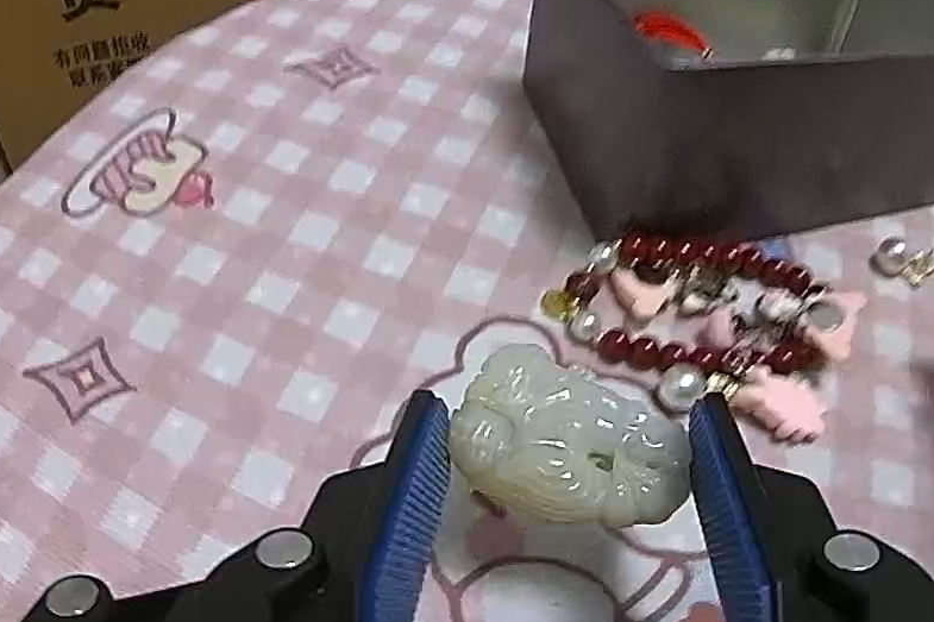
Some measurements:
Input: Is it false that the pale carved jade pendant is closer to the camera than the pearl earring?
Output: no
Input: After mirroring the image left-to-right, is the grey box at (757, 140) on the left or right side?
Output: left
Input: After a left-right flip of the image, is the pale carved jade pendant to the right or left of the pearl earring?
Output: right
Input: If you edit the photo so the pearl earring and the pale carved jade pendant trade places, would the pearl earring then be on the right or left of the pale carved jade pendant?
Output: left
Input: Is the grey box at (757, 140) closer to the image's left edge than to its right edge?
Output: no
